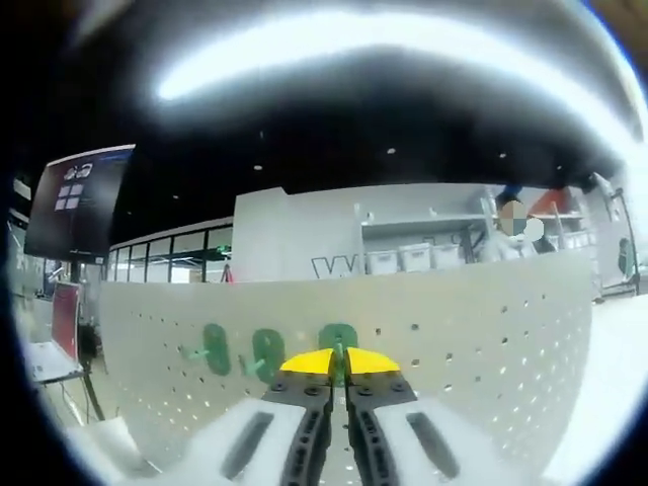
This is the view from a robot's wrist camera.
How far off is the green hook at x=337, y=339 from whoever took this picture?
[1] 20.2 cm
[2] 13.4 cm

[2]

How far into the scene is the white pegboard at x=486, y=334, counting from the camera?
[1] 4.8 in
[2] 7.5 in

[1]

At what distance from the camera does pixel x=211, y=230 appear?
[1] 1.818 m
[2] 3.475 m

[2]

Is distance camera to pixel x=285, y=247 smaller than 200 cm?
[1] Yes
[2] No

[2]

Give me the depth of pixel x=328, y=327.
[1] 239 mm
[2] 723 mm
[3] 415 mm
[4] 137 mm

[4]

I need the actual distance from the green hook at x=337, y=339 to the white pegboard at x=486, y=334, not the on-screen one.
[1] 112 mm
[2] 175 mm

[1]

